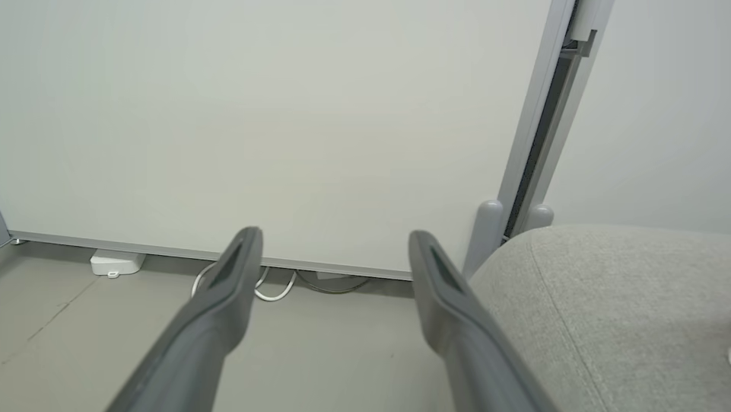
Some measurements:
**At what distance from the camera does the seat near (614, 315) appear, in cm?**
around 24.6 centimetres

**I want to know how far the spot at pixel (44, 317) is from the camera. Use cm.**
around 61.2 centimetres

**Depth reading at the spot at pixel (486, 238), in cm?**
around 67.0 centimetres

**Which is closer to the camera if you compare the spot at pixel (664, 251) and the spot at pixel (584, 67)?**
the spot at pixel (664, 251)

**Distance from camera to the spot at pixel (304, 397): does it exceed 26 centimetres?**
yep

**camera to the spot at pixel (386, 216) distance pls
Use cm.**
around 65.9 centimetres

